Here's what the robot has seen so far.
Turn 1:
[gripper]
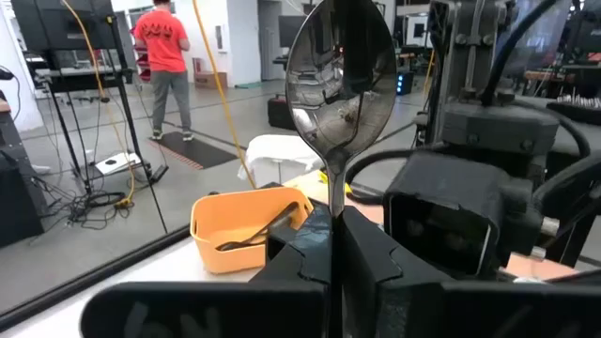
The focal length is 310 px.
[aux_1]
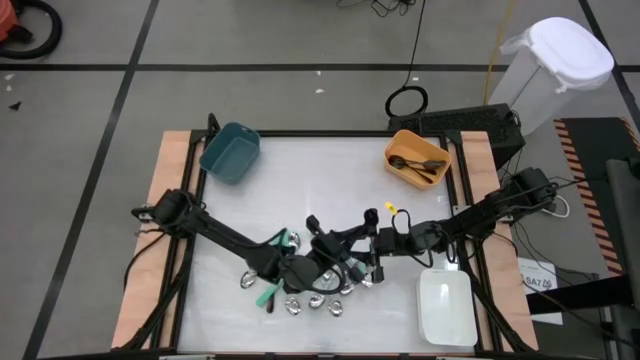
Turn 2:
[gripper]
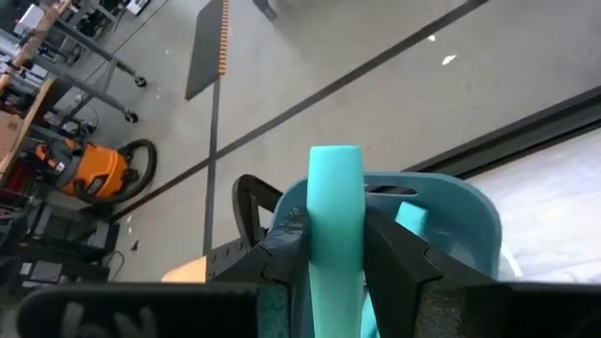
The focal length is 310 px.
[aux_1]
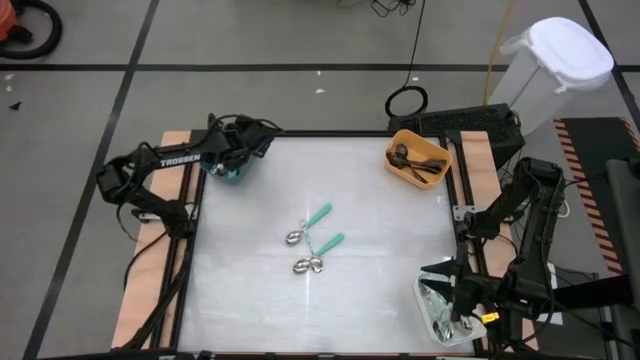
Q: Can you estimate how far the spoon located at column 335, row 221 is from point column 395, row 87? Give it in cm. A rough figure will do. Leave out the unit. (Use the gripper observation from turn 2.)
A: 139
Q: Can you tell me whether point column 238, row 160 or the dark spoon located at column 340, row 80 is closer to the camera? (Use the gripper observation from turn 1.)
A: dark spoon located at column 340, row 80
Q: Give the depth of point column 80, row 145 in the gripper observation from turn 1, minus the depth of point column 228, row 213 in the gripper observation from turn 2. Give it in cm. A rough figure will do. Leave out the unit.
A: 138
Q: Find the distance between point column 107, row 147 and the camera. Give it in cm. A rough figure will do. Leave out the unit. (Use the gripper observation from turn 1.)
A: 315
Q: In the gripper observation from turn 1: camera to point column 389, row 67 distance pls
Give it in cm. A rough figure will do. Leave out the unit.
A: 10
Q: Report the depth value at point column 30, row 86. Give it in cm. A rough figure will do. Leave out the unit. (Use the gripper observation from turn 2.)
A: 248
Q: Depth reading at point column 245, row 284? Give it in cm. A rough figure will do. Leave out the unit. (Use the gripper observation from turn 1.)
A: 4
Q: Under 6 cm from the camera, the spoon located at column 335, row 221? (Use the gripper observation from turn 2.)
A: No.
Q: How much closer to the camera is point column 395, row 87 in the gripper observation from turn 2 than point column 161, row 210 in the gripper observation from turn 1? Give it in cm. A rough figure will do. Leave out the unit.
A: 96
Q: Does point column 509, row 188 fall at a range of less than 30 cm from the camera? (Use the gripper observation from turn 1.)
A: Yes.
